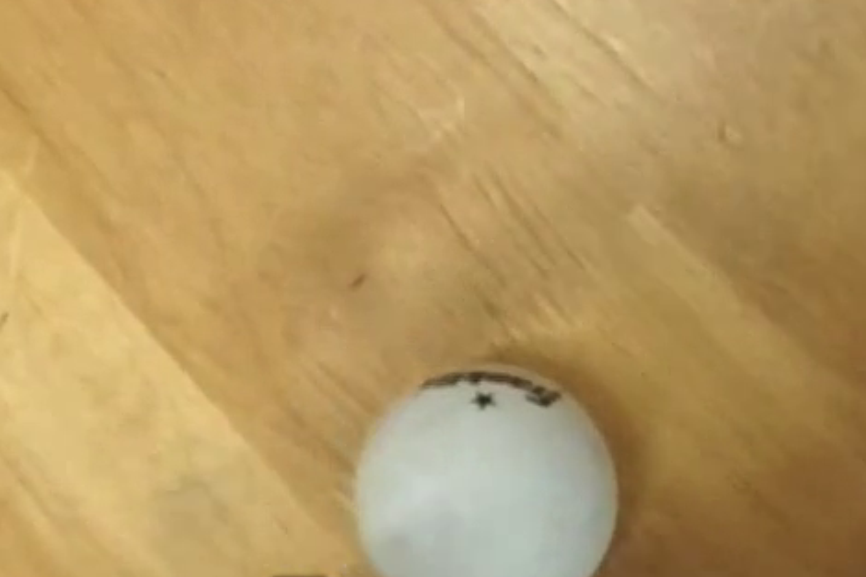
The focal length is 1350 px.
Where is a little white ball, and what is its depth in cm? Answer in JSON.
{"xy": [483, 506], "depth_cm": 19.0}
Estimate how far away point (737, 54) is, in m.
0.210
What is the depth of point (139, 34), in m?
0.223
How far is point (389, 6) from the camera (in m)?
0.217
